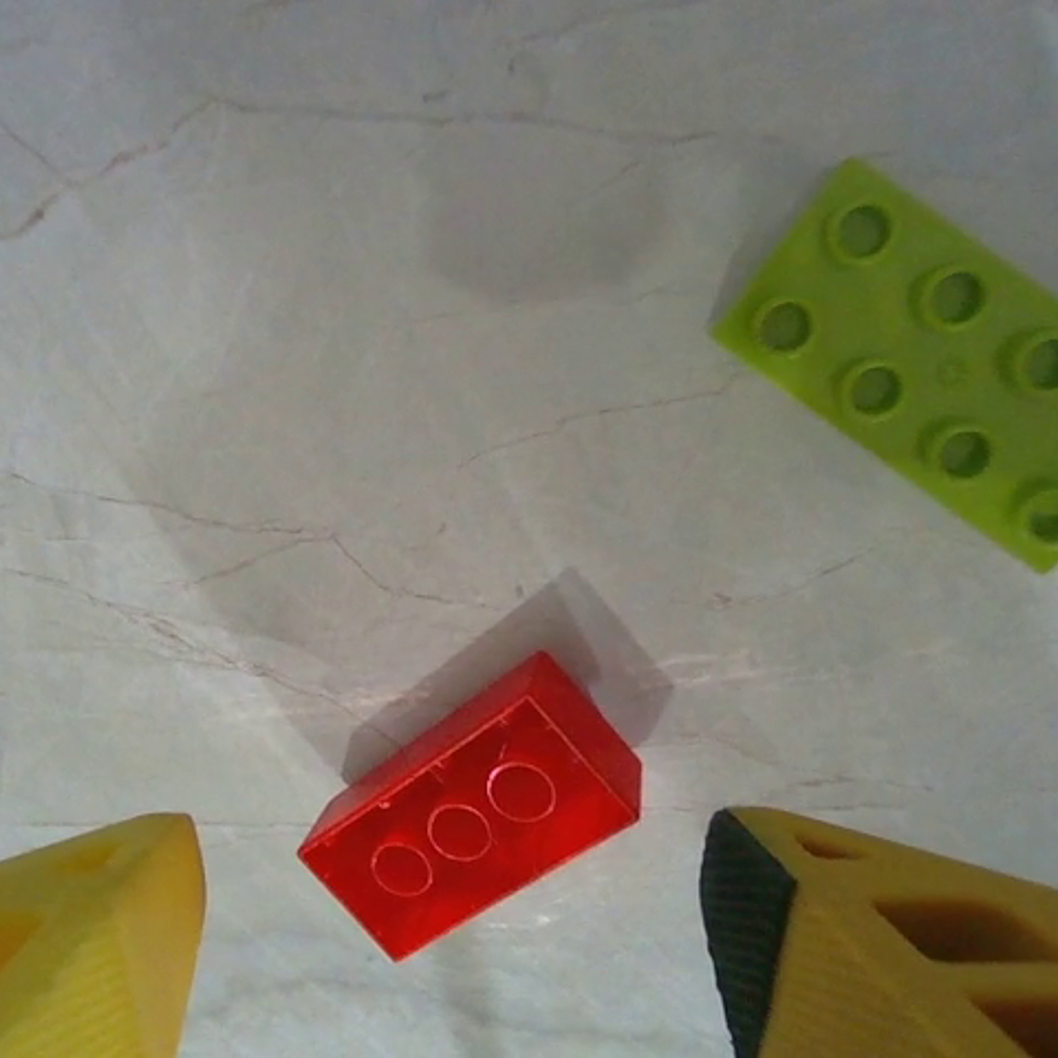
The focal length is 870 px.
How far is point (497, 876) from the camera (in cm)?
16.9
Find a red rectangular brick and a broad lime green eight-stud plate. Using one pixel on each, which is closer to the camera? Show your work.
Red rectangular brick: pixel (472, 799), depth ≈ 16.6 cm
Broad lime green eight-stud plate: pixel (946, 364), depth ≈ 12.7 cm
Comparison: 12.7 < 16.6
Answer: broad lime green eight-stud plate
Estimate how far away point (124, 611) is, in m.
0.199
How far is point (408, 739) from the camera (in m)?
0.190
